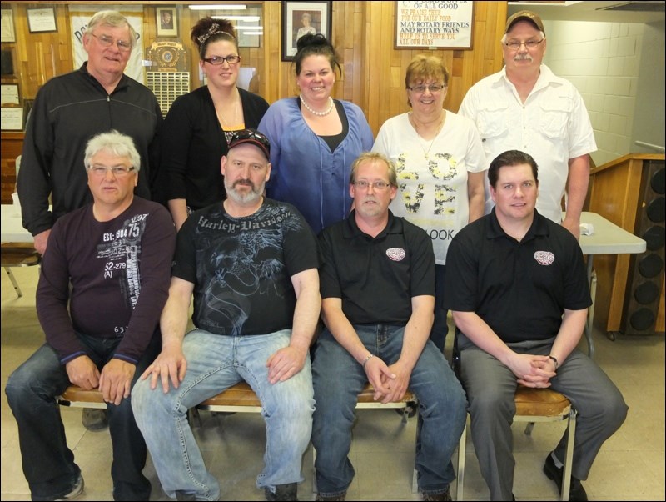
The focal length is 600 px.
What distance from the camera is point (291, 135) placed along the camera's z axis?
94.1 inches

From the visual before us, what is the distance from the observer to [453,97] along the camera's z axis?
416cm

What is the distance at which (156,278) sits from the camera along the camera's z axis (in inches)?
82.2

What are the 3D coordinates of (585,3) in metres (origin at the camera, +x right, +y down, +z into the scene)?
(1.74, -1.70, 4.11)

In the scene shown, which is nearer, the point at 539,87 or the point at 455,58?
the point at 539,87

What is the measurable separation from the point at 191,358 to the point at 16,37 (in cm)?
390

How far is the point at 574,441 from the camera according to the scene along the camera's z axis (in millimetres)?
2064

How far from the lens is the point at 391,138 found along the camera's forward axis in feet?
8.04

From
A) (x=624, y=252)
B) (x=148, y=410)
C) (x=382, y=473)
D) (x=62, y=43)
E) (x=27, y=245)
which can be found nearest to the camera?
(x=148, y=410)

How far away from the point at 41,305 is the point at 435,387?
1403 millimetres

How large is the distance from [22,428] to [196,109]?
1353mm

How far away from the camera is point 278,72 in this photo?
4.26 m

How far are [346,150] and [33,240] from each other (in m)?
1.43

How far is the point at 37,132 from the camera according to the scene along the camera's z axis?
2367 millimetres

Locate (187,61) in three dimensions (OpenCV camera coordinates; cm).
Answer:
(-106, -138, 434)

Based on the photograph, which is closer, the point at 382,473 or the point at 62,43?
the point at 382,473

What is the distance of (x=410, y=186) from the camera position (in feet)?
7.86

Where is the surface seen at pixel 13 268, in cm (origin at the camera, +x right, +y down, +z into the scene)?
(-232, 13, 432)

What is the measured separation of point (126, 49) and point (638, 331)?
3136mm

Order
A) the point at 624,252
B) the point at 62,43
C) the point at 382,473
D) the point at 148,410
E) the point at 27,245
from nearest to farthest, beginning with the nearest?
the point at 148,410 → the point at 382,473 → the point at 624,252 → the point at 27,245 → the point at 62,43

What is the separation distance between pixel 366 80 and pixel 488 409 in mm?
2761

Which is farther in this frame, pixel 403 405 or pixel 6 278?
pixel 6 278

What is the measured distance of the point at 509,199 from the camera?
213cm
